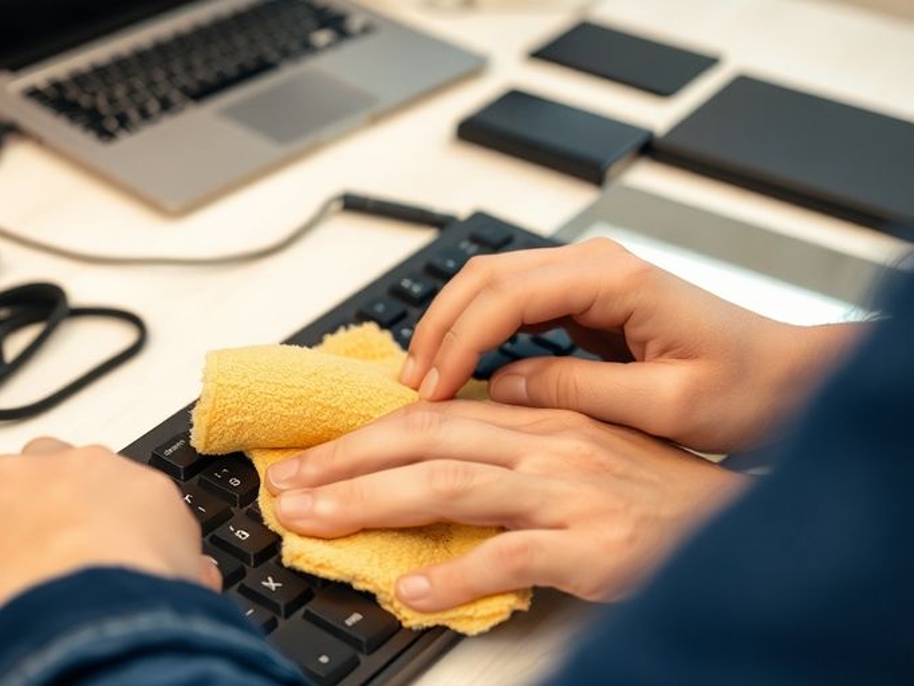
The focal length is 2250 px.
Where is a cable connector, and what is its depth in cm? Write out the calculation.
Position in the image: (396, 211)
Endpoints: (342, 201), (459, 221)
Size in pixels = sqrt((459 - 342)^2 + (221 - 201)^2) = 119 px
Actual size: about 7.1 cm
Distance from the camera = focal length * actual size / size in pixels = 2250 * 7.1 / 119 = 134.2 cm
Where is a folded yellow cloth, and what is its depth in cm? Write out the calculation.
Position in the image: (323, 412)
Endpoints: (248, 349), (473, 631)
Size in pixels = sqrt((473 - 248)^2 + (631 - 349)^2) = 361 px
Actual size: about 17.3 cm
Distance from the camera = focal length * actual size / size in pixels = 2250 * 17.3 / 361 = 107.8 cm
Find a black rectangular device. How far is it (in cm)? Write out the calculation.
Position in the image: (555, 135)
Endpoints: (465, 118), (637, 153)
Size in pixels = sqrt((637 - 465)^2 + (153 - 118)^2) = 176 px
Actual size: about 11.0 cm
Distance from the camera = focal length * actual size / size in pixels = 2250 * 11.0 / 176 = 140.6 cm
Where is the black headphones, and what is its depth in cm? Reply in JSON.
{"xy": [3, 316], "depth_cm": 123.8}
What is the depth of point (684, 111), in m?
1.480
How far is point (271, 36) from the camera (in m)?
1.514
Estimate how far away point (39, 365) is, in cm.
121.2
